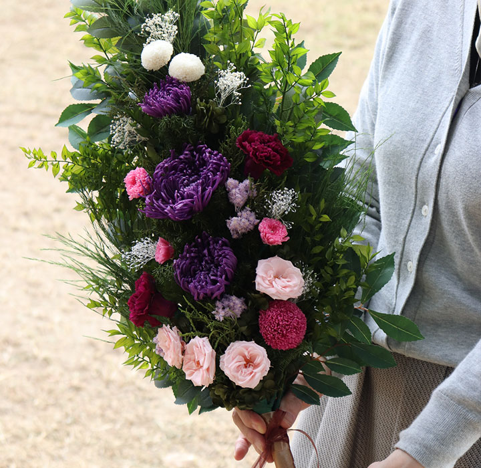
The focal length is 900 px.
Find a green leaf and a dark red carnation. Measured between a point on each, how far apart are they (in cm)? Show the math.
Green leaf: at (397, 326), depth: about 89.2 cm
Dark red carnation: at (263, 153), depth: about 83.0 cm
Gap in the image plane: about 21.4 cm
Depth gap = 89.2 - 83.0 = 6.2 cm
Distance = sqrt(gap in the image plane^2 + depth gap^2) = sqrt(21.4^2 + 6.2^2) = 22.3 cm
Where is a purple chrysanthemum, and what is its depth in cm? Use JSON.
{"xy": [186, 183], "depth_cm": 84.3}
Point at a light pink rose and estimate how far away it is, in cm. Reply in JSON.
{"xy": [245, 363], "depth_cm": 85.3}
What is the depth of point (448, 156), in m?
0.906
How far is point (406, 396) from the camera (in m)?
0.980
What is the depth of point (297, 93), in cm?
86.6
